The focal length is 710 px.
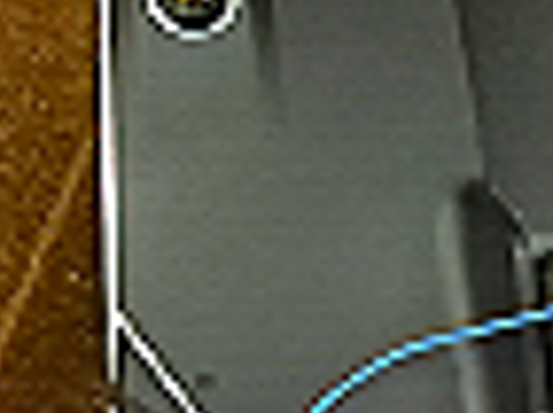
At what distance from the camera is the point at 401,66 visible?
1.501ft

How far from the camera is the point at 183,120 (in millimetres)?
444

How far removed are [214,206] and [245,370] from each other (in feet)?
0.317

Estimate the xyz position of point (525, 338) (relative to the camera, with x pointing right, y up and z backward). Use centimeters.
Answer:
(13.9, -7.5, -37.7)

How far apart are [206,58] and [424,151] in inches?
5.75

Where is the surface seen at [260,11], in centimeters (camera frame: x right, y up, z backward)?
(-0.8, 12.4, -46.5)

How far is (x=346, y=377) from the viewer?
0.399m

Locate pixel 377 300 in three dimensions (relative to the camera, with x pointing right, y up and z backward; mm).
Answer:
(58, -54, -400)

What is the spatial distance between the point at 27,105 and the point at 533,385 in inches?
21.79

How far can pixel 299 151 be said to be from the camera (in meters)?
0.440

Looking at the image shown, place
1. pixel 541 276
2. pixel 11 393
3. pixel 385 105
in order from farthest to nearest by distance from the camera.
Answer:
1. pixel 11 393
2. pixel 385 105
3. pixel 541 276

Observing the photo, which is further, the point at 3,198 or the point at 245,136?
the point at 3,198

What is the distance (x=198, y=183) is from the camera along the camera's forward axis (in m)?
0.433

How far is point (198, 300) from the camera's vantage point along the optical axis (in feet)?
1.356

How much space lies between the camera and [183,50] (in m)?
0.455

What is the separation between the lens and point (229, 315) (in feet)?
1.346

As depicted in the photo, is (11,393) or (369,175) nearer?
(369,175)

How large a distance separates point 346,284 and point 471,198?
0.313ft

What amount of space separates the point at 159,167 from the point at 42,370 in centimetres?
34.8

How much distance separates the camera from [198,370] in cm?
40.3

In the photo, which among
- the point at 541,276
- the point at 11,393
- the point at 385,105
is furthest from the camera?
the point at 11,393

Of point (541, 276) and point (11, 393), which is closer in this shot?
point (541, 276)

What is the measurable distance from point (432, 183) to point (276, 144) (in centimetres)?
9.9
